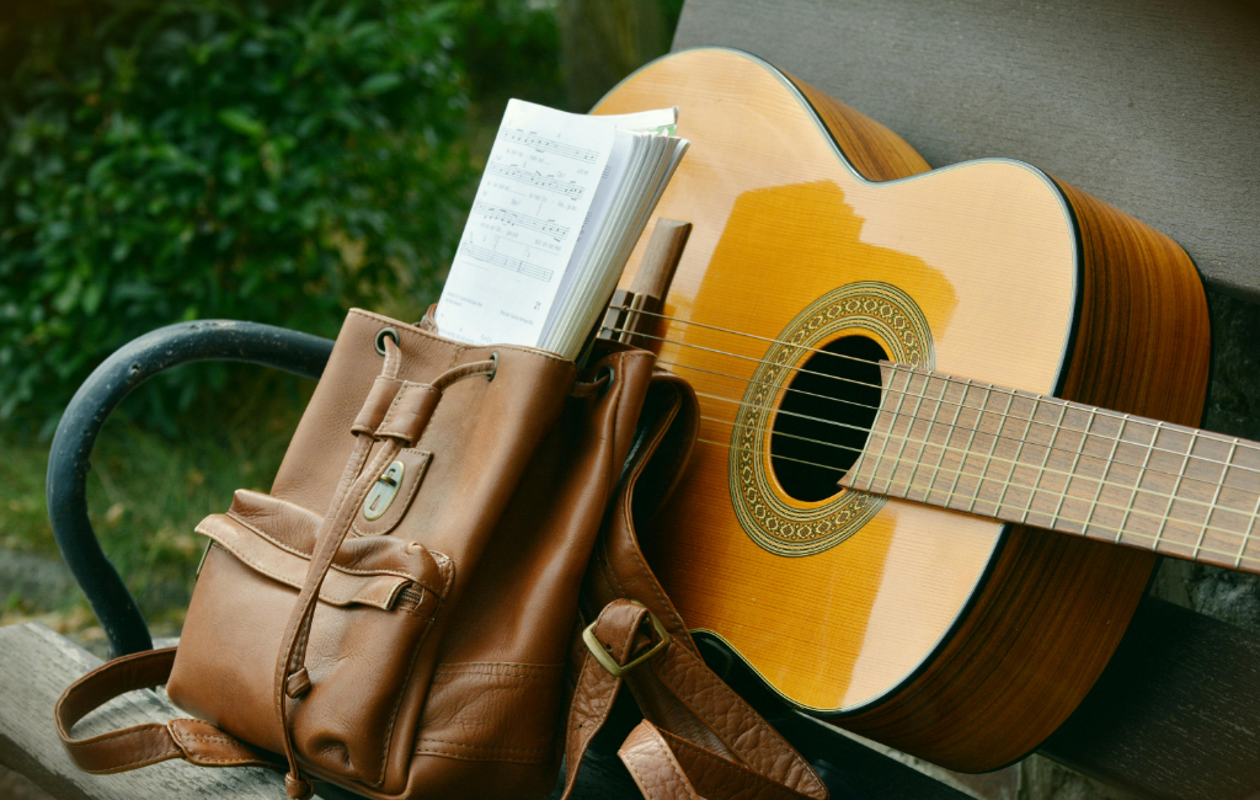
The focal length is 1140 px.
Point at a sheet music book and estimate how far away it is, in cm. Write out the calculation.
Location: (555, 223)
Opposite edges: (474, 341), (640, 112)
Size in the image = √((640 - 474)² + (341 - 112)²) = 283 px
Real size ≈ 14.7 cm
Depth = focal length × real size / size in the image = 1140 × 14.7 / 283 = 59.2 cm
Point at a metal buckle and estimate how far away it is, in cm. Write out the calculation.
Location: (608, 656)
Opposite edges: (591, 654), (668, 636)
Size in the image = √((668 - 591)² + (654 - 636)²) = 79 px
Real size ≈ 3.7 cm
Depth = focal length × real size / size in the image = 1140 × 3.7 / 79 = 53.4 cm
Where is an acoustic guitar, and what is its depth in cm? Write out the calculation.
Location: (923, 416)
Opposite edges: (711, 48), (1073, 703)
Size in the image = √((1073 - 711)² + (703 - 48)²) = 748 px
Real size ≈ 36.8 cm
Depth = focal length × real size / size in the image = 1140 × 36.8 / 748 = 56.1 cm
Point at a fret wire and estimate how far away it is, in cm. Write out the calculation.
Location: (946, 438)
Opposite edges: (927, 501), (948, 380)
Size in the image = √((948 - 927)² + (501 - 380)²) = 123 px
Real size ≈ 5.8 cm
Depth = focal length × real size / size in the image = 1140 × 5.8 / 123 = 53.8 cm
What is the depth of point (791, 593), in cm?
57.8
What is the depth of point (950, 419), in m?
0.55
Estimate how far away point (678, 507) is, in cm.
64.2
